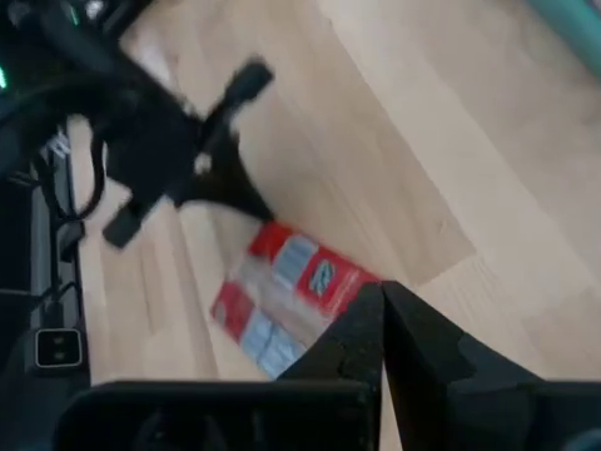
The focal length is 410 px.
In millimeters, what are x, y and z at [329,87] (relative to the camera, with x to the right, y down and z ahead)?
(26, -121, 354)

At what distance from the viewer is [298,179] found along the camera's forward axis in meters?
0.349

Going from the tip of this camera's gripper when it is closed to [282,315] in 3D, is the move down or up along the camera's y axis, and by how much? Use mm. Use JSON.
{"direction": "down", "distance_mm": 51}

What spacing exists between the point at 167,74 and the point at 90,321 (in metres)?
0.311

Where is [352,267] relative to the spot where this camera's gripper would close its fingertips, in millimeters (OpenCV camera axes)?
(18, 11, 188)

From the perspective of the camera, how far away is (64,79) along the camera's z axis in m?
0.254

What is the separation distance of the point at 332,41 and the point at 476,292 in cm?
25.6

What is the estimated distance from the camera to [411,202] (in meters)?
0.282

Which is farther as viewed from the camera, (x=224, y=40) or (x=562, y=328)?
(x=224, y=40)

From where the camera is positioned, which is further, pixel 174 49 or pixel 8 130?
pixel 174 49

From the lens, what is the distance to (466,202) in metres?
0.258

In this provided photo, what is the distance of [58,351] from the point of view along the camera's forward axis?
451 millimetres

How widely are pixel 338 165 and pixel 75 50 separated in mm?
193

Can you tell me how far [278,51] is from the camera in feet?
1.336

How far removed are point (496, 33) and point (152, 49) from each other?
45.7 cm

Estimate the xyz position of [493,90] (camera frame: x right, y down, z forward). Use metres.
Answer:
(0.132, -0.092, 0.265)

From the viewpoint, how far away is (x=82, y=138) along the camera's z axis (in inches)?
24.46

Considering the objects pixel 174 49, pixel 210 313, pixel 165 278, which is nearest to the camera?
pixel 210 313

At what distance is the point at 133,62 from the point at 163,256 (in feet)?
0.669

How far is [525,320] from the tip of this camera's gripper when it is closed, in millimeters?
160

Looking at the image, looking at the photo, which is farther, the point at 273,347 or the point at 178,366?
the point at 178,366

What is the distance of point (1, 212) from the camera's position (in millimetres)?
2521

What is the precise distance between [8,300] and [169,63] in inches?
90.65

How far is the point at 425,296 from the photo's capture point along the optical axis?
259mm

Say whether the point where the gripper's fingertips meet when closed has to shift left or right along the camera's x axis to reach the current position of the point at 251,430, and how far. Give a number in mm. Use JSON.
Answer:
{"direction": "left", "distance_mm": 25}

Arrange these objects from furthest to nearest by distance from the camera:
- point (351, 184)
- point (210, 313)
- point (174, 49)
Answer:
point (174, 49) > point (210, 313) > point (351, 184)

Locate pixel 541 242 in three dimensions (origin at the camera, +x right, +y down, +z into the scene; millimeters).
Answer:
(142, 10, 225)
